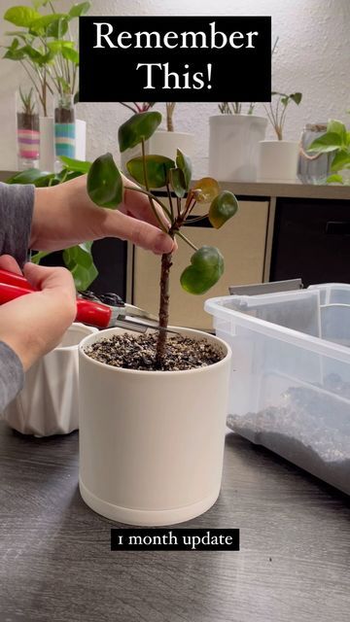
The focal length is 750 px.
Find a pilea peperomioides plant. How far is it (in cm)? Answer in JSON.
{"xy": [171, 213], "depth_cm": 67.3}
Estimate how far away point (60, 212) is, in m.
0.813
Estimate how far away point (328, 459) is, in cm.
74.0
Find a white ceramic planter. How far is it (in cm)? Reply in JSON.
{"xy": [151, 437], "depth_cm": 65.3}
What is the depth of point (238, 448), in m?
0.808
